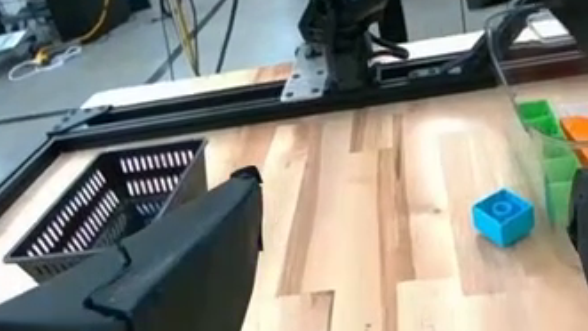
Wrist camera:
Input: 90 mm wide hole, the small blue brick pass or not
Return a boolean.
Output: True
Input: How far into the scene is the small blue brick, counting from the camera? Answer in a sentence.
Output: The camera is separated from the small blue brick by 420 mm.
